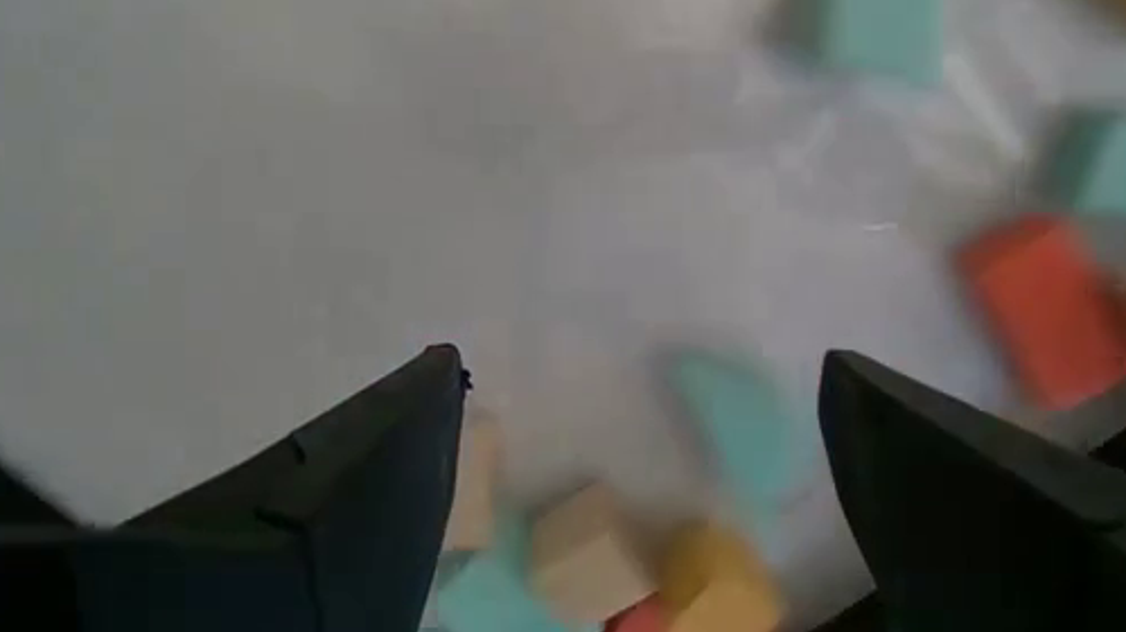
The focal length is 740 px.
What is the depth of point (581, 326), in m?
0.244
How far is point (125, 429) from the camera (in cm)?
25.3
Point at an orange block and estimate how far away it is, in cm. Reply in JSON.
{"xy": [1036, 278], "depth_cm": 22.5}
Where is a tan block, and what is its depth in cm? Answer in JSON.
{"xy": [590, 572], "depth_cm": 24.5}
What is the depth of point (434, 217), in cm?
23.0
